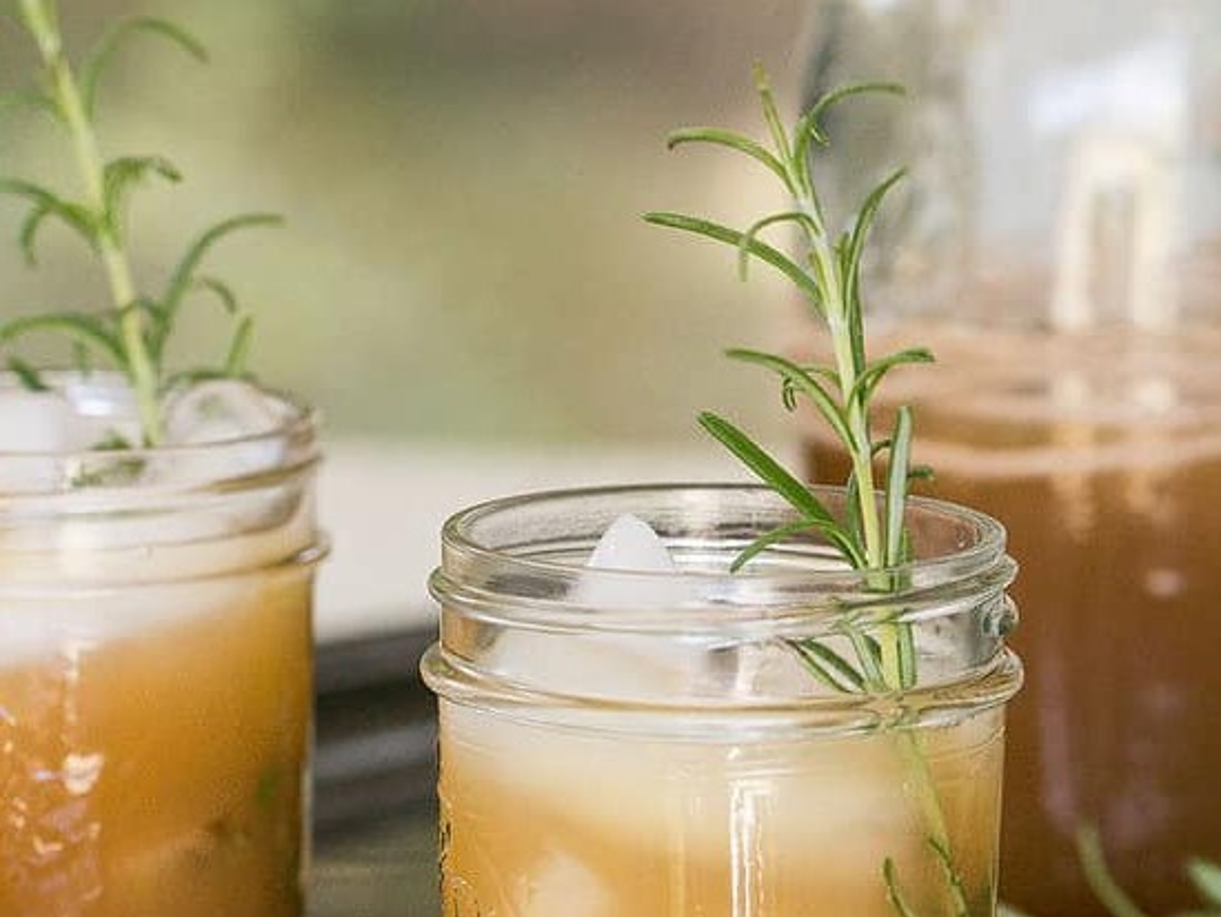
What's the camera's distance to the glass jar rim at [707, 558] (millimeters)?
623 mm
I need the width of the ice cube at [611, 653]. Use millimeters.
22 mm
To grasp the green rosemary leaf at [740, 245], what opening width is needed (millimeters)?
2 mm
